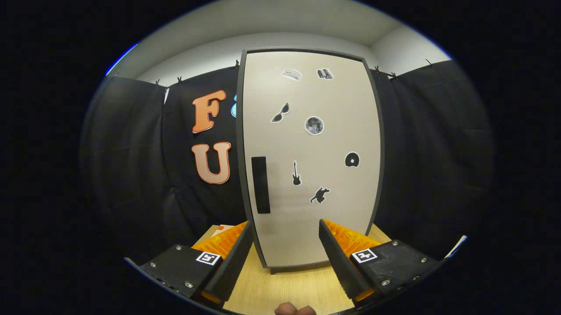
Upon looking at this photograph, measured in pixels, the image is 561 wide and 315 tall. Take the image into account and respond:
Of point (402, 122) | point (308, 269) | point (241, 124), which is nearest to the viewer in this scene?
point (241, 124)

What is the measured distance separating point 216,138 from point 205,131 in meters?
0.108

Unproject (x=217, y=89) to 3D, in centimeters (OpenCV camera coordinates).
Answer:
(-45.7, -57.6, 76.7)

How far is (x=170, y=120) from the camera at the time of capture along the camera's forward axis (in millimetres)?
773

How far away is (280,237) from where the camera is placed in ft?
1.090

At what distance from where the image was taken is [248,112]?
0.944 feet

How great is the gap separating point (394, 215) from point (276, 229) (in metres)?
1.150

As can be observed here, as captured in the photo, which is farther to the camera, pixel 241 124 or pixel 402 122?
pixel 402 122

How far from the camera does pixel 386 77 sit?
2.436 feet

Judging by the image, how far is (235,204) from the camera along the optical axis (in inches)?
34.50

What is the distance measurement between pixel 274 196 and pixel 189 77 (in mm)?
1252

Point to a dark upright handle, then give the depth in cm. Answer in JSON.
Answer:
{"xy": [260, 184], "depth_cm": 30.9}

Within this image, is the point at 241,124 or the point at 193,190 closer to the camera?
the point at 241,124

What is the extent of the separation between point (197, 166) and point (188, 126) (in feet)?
1.067

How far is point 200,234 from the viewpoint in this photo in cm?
89.4

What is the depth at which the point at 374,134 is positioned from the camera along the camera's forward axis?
0.999ft

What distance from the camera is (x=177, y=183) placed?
0.824m

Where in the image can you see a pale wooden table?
(285,288)

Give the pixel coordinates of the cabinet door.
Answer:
[311,157]

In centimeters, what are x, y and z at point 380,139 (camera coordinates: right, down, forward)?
(24.5, -6.9, 30.7)
